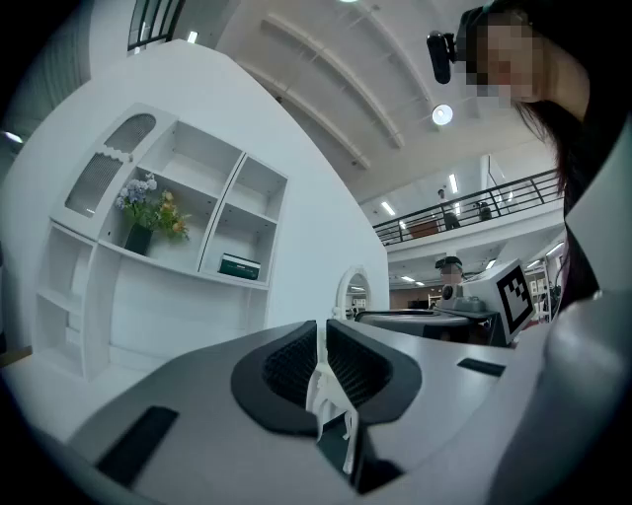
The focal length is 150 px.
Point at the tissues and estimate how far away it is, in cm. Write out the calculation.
Position in the image: (239, 266)
Edges: (220, 262), (259, 271)
Span in pixels = √((259 - 220)² + (271 - 262)²) = 40 px
Actual span ≈ 15.9 cm
Depth = focal length × actual span / span in pixels = 150 × 15.9 / 40 = 59.6 cm
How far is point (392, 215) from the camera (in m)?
5.32
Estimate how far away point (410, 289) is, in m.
6.43
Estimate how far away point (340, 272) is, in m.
1.38
